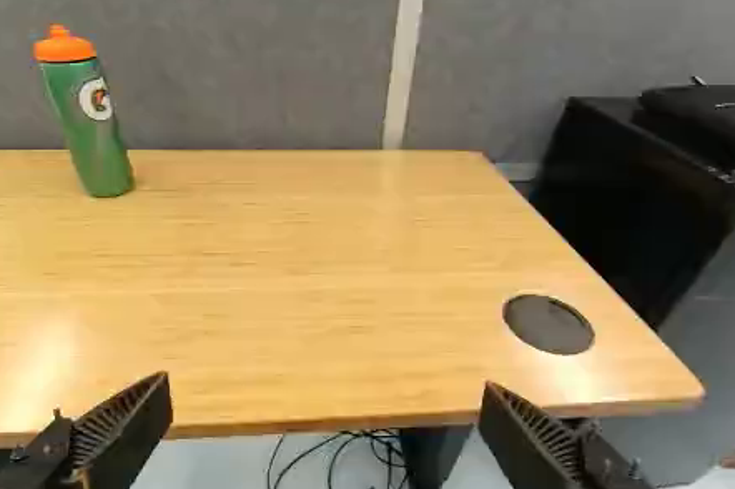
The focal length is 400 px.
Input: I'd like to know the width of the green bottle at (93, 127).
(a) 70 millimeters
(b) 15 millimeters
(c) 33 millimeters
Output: (a) 70 millimeters
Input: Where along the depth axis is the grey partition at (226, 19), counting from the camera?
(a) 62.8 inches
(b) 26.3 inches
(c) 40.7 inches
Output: (b) 26.3 inches
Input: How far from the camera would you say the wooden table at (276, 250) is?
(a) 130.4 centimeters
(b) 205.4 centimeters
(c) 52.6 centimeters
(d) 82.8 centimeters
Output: (c) 52.6 centimeters
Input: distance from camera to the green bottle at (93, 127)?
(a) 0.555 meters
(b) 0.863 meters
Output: (a) 0.555 meters
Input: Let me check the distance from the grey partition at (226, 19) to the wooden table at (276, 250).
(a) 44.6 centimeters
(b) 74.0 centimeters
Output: (a) 44.6 centimeters
